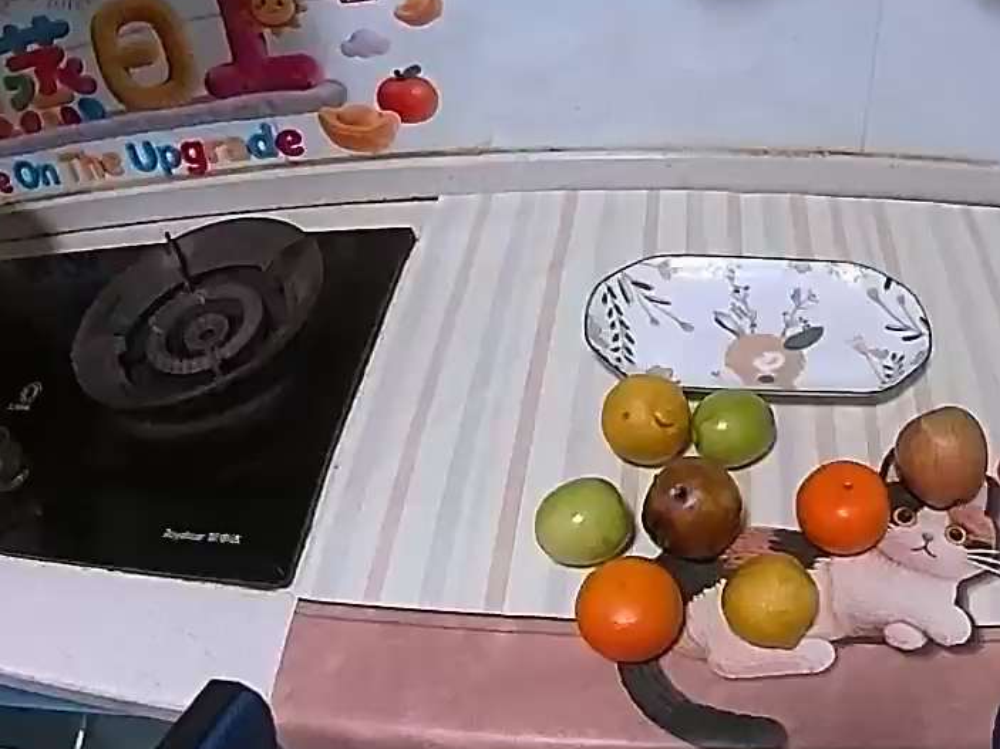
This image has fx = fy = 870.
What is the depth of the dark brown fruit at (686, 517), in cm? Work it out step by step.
Real size ~ 6.5 cm
Edges: (658, 546), (730, 473)
Apparent size = sqrt((730 - 658)**2 + (546 - 473)**2) = 103 px
Depth = focal length * real size / apparent size = 870 * 6.5 / 103 = 54.9 cm
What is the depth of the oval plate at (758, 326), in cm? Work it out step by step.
Real size ~ 29.0 cm
Edges: (580, 317), (937, 336)
Apparent size = sqrt((937 - 580)**2 + (336 - 317)**2) = 358 px
Depth = focal length * real size / apparent size = 870 * 29.0 / 358 = 70.5 cm
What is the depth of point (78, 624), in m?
0.548
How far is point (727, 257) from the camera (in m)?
0.738
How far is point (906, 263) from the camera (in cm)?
77.6
